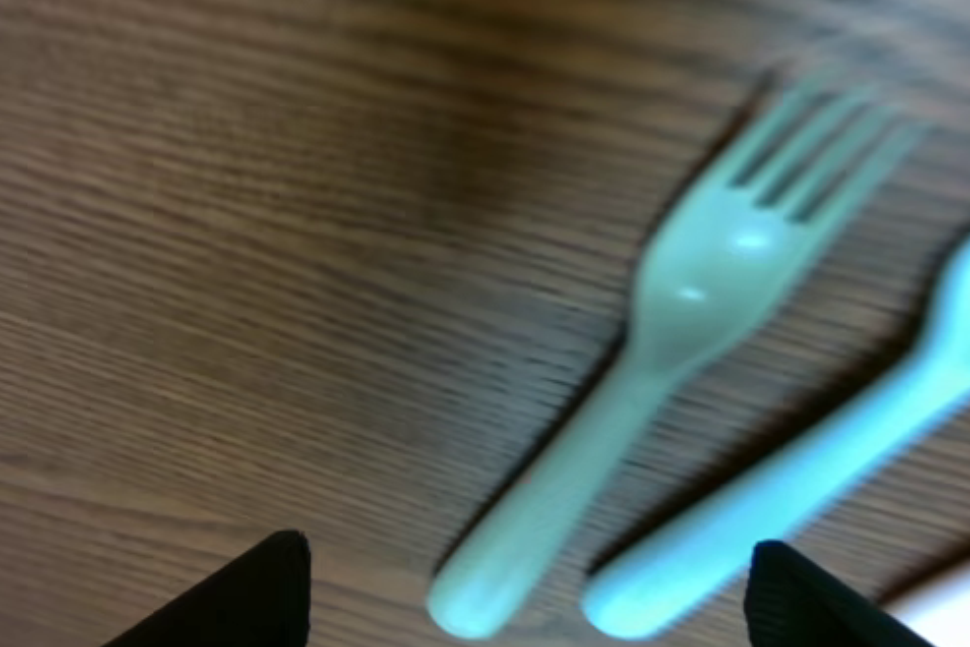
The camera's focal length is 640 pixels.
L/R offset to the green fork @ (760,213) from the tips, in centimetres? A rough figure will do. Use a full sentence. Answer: The sideways correction needed to align the end effector with the green fork @ (760,213) is 4 centimeters right.
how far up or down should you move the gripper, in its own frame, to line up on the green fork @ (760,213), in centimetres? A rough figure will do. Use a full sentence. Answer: Relative to where the jaws point in the wrist view, the green fork @ (760,213) is 4 centimeters up.
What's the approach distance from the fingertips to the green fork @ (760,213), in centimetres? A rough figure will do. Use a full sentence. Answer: Ignoring sideways offset, the green fork @ (760,213) is ahead of the fingertips along the gripper's pointing direction by 4 centimeters.
